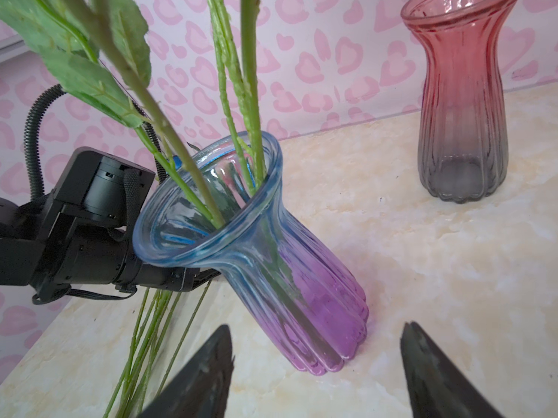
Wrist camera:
1. Left or right: which way does the green stem at pixel [174, 353] travel to reach the purple vase at pixel [296, 287] in this shot?
right
2. Is your hand currently to the right of the red vase at pixel [454, 16]?
no
3. Benchmarked against the green stem at pixel [174, 353], is the purple vase at pixel [296, 287] farther or closer from the viewer's standpoint?
closer
4. If the robot picked up the green stem at pixel [174, 353] and set it down at the red vase at pixel [454, 16], would the object move farther from the camera or closer to the camera?
closer
